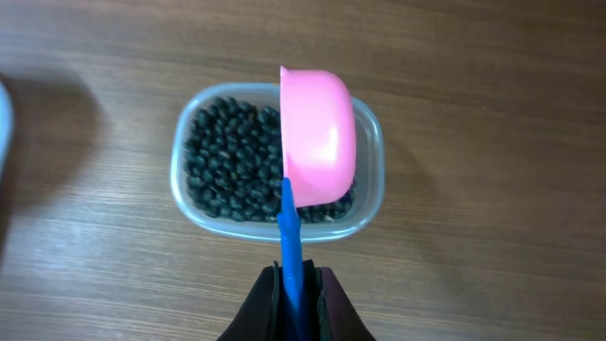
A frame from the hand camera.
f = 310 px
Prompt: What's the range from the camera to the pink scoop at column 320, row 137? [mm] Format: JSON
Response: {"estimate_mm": 127}

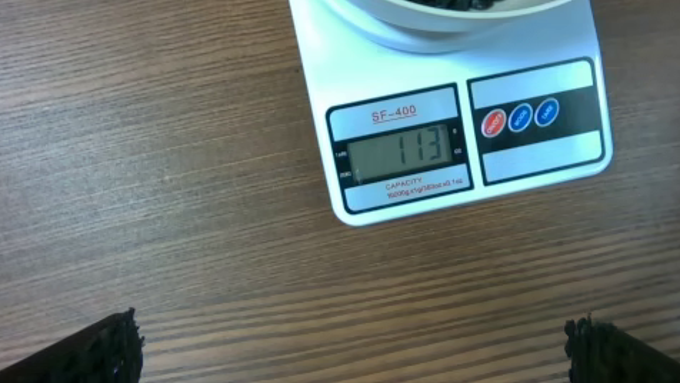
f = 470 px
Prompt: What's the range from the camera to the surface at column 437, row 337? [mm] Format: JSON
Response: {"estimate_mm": 255}

